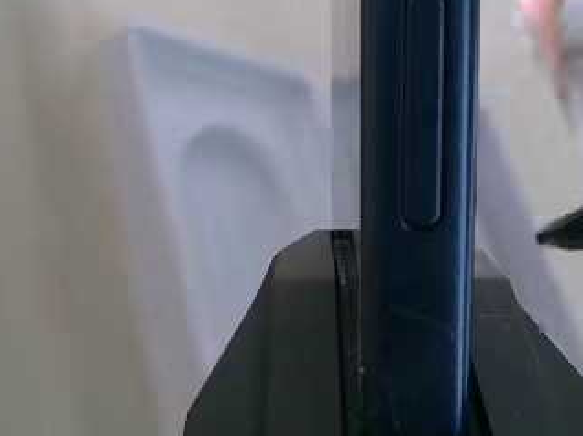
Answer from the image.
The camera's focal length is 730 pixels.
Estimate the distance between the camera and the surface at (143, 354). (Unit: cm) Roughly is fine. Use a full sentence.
The scene depth at the surface at (143, 354) is 18 cm.
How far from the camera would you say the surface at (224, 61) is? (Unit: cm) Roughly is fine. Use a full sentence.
The surface at (224, 61) lies at roughly 25 cm from the camera.
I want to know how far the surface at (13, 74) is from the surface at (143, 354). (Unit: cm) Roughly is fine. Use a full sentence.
The real-world distance between the surface at (13, 74) and the surface at (143, 354) is approximately 8 cm.
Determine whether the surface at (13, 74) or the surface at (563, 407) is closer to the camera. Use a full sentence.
Out of the surface at (13, 74) and the surface at (563, 407), closest to the camera is the surface at (563, 407).
